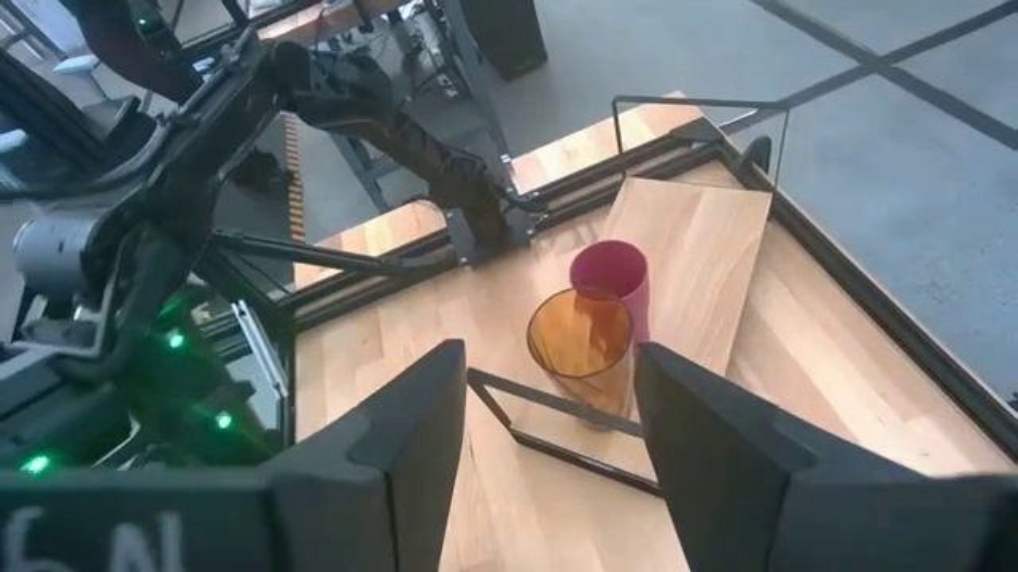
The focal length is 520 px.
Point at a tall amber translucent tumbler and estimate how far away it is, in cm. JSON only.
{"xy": [581, 323], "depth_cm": 49.7}
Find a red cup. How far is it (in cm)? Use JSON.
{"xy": [610, 269], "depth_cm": 52.8}
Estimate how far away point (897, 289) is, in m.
1.469
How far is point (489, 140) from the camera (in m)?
2.172
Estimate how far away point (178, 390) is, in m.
0.311
